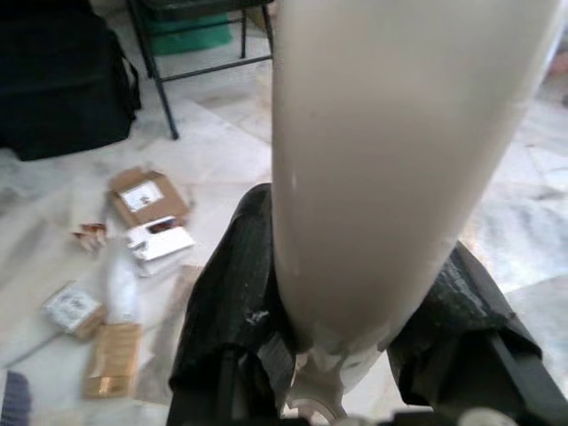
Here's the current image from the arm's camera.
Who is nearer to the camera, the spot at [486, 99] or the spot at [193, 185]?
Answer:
The spot at [486, 99].
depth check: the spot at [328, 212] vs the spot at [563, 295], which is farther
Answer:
The spot at [563, 295].
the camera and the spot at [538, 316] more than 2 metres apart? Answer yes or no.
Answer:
No.
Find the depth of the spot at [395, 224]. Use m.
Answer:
0.064 metres.
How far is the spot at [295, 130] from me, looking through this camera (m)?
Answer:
0.063 metres.
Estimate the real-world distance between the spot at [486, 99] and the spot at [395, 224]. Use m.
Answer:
0.024 metres.
